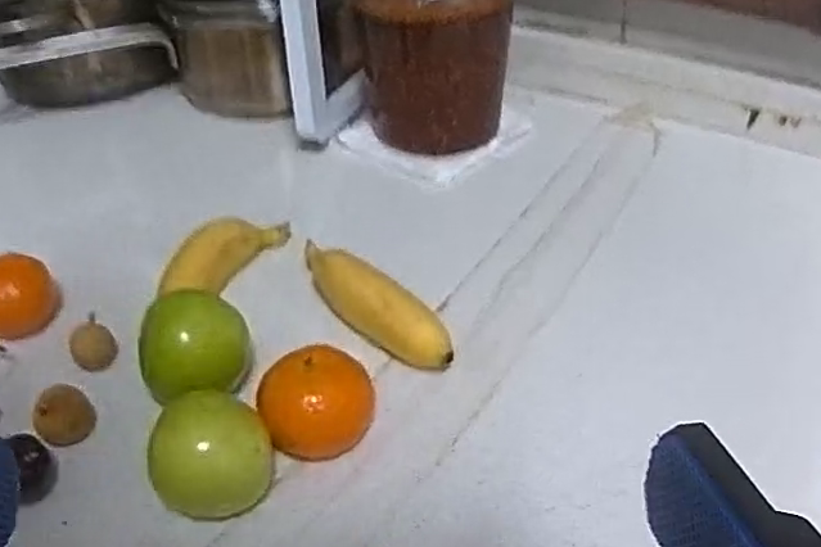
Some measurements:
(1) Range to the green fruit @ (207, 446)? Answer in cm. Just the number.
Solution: 27.6
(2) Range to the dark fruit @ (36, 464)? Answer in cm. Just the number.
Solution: 29.9
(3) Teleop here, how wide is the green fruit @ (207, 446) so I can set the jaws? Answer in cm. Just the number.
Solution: 4.6
